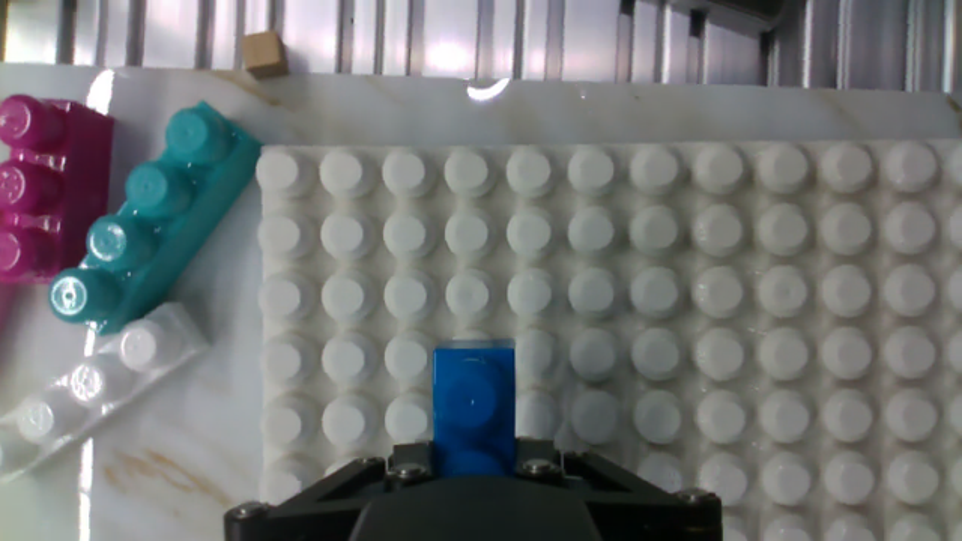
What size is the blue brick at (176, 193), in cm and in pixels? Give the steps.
Actual span ≈ 12.1 cm
Edges: (84, 322), (229, 121)
Span in the image = √((229 − 84)² + (322 − 121)²) = 248 px
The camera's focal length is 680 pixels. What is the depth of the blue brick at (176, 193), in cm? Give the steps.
Distance from the camera = focal length × actual span / span in the image = 680 × 12.1 / 248 = 33.2 cm
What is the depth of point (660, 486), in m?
0.344
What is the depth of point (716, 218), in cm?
34.2
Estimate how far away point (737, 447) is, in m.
0.348
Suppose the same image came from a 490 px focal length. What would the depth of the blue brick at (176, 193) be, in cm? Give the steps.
Distance from the camera = focal length × actual span / span in the image = 490 × 12.1 / 248 = 23.9 cm
